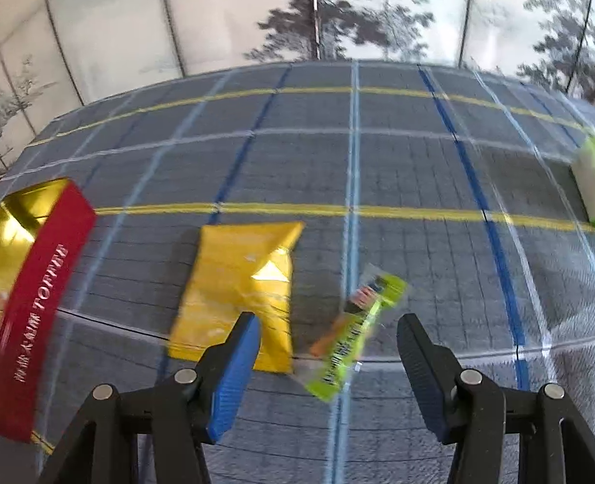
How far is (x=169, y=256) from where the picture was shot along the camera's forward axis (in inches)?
8.18

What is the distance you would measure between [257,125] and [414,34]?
2.590ft

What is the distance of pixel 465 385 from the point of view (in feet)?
0.21

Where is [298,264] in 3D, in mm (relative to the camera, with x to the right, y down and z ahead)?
(0, 14, 191)

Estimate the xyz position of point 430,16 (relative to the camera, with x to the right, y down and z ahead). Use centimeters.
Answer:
(39.4, -71.0, 66.7)

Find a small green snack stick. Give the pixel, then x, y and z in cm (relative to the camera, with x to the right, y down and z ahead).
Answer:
[357, 330], at (3.0, 4.5, 14.3)

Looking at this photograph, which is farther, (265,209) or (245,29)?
(245,29)

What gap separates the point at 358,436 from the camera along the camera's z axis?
123 mm

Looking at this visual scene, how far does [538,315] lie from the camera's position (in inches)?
5.52

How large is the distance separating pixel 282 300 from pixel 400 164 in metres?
0.16

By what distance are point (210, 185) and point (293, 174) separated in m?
0.07

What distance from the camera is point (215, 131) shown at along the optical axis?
310 mm

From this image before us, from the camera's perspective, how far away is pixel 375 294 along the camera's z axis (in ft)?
0.50

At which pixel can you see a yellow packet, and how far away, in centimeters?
(240, 286), 16.4 centimeters

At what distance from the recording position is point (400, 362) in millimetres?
143

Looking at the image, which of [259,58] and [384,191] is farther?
[259,58]

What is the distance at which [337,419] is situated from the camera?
13.0 cm

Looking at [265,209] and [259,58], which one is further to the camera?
[259,58]

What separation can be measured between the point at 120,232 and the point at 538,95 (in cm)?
63.0
